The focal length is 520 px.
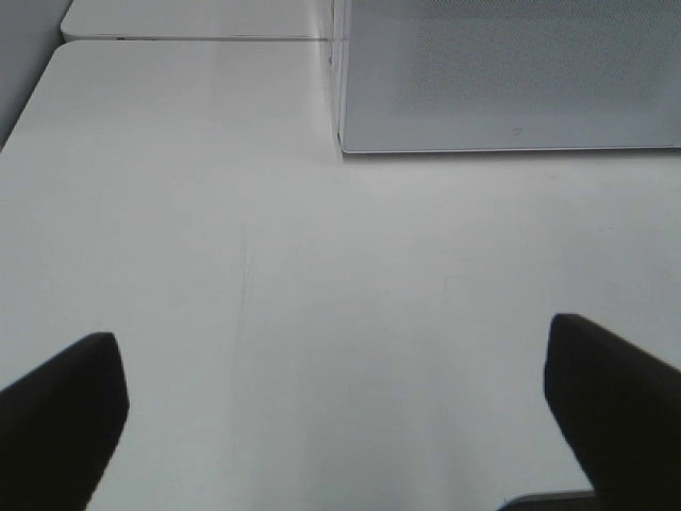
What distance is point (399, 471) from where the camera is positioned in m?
0.334

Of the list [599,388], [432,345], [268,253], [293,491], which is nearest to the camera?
[599,388]

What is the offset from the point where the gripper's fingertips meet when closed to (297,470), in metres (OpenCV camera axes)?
(-0.026, 0.118, 0.213)

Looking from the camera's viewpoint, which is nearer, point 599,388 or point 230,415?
point 599,388

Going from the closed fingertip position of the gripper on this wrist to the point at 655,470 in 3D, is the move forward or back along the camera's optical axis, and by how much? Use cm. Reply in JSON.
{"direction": "back", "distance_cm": 3.5}

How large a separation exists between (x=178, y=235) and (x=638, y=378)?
42.6 cm

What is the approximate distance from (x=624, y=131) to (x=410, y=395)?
1.150ft

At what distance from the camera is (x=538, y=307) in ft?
1.369

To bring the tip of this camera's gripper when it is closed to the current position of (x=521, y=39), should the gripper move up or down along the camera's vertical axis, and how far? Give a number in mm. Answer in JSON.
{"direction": "up", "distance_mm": 194}

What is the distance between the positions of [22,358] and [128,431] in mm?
106

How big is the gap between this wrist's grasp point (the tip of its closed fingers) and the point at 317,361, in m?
0.272

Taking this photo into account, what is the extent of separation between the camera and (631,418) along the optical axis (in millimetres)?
92

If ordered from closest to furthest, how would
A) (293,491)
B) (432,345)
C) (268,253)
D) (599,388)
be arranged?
(599,388)
(293,491)
(432,345)
(268,253)

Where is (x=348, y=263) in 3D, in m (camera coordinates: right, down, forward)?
(0.008, 0.027, 0.448)

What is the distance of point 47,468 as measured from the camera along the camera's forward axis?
91 millimetres

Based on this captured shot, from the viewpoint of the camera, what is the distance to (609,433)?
0.099 meters

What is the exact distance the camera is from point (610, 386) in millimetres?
97

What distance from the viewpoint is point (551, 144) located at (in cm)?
53.0

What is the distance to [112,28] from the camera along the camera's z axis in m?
0.725

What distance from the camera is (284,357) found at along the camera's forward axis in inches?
15.25

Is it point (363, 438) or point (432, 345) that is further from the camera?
point (432, 345)

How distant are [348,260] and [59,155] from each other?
0.325 metres

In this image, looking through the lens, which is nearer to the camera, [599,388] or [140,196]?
[599,388]

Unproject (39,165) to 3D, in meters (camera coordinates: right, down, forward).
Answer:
(-0.300, -0.067, 0.533)

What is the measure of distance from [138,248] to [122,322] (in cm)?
7.5

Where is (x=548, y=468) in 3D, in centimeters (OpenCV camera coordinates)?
(13.3, 15.0, 33.6)

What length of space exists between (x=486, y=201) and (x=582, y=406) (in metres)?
0.404
